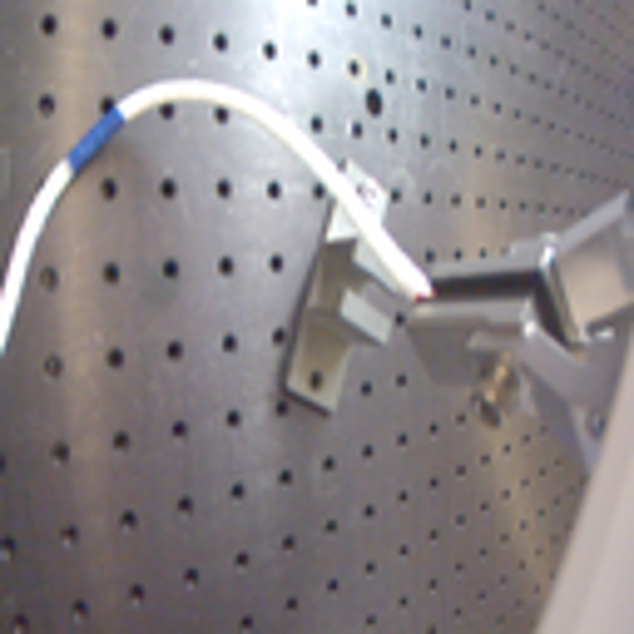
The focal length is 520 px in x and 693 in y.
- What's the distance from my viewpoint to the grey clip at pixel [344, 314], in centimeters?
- Roughly 21.8 centimeters
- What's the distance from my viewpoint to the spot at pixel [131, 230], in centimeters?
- Roughly 19.3 centimeters
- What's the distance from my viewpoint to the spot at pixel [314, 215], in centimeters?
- Roughly 24.2 centimeters
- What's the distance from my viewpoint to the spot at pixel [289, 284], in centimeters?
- Roughly 23.5 centimeters
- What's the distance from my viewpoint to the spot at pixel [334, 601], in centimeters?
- Roughly 25.4 centimeters
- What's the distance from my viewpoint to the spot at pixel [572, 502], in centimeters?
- Roughly 40.0 centimeters
